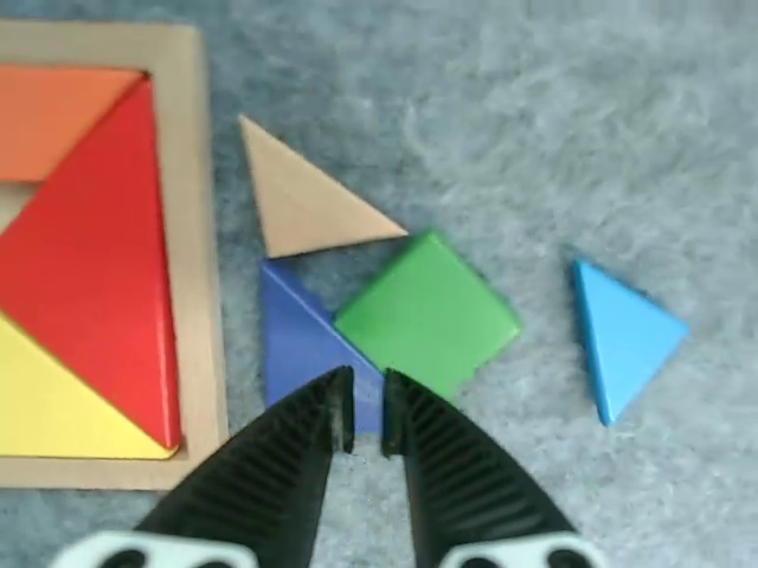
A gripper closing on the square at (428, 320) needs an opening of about 3.5 centimeters.
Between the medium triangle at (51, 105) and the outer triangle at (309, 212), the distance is 6.2 centimeters.
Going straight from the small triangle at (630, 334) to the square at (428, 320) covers 5.2 centimeters.
